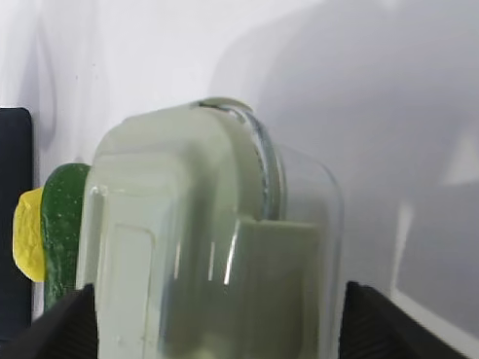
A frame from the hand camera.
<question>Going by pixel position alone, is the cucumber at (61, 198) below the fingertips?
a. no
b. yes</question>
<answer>a</answer>
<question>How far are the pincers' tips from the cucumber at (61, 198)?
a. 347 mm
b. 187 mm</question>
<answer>b</answer>
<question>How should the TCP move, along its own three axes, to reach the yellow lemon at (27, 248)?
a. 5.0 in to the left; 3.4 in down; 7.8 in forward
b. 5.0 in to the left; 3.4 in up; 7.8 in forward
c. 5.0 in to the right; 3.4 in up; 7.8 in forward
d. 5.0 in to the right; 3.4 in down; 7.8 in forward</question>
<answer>a</answer>
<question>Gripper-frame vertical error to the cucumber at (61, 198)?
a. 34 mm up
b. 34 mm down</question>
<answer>b</answer>
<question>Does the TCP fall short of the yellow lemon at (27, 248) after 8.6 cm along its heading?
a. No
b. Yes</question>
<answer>b</answer>
